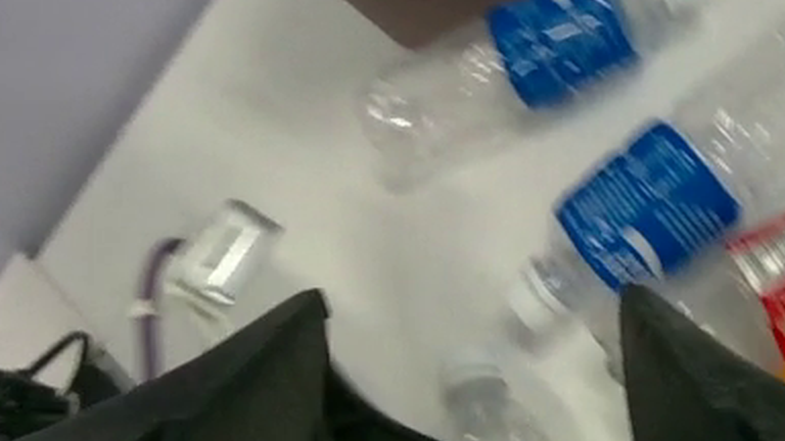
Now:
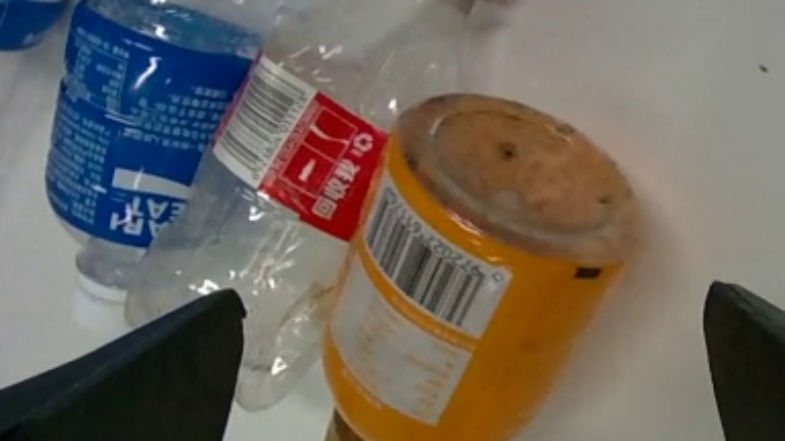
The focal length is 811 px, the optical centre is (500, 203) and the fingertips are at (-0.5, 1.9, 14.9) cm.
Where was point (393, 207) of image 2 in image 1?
out of view
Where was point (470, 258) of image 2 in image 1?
out of view
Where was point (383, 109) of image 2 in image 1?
out of view
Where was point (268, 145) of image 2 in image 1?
[776, 273]
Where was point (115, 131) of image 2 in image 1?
[649, 205]
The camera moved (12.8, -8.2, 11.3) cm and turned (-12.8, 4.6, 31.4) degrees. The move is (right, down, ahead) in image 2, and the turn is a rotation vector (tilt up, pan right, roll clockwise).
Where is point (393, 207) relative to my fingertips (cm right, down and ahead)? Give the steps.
Same point in image 1: out of view, so can't triangulate
Depth by eye ≈ 17.4 cm
Right of the camera = (x - centre x) × depth / focal length = (393 - 500) × 17.4 / 811 = -2.3 cm
Down from the camera = (y - centre y) × depth / focal length = (207 - 203) × 17.4 / 811 = 0.1 cm
From the fingertips = (right, down, depth) - fingertips = (-2.3, 0.1, 17.4) - (-0.5, 1.9, 14.9) = (-1.8, -1.8, 2.5) cm
Between the fingers? no
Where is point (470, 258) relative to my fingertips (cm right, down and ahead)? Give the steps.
Same point in image 1: out of view, so can't triangulate
Depth by eye ≈ 16.5 cm
Right of the camera = (x - centre x) × depth / focal length = (470 - 500) × 16.5 / 811 = -0.6 cm
Down from the camera = (y - centre y) × depth / focal length = (258 - 203) × 16.5 / 811 = 1.1 cm
From the fingertips = (right, down, depth) - fingertips = (-0.6, 1.1, 16.5) - (-0.5, 1.9, 14.9) = (-0.1, -0.8, 1.6) cm
Between the fingers? no
